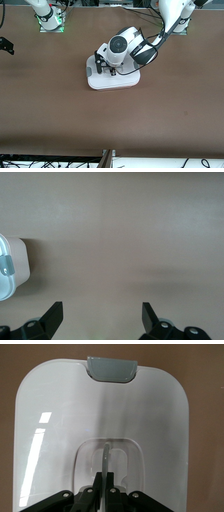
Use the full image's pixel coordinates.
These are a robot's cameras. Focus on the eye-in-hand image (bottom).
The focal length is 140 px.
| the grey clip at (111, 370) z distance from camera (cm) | 17.9 |
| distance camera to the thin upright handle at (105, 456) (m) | 0.176 |
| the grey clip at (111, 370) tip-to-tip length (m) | 0.065 |
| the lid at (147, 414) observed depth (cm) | 19.9 |
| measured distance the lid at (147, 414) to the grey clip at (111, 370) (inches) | 3.1 |
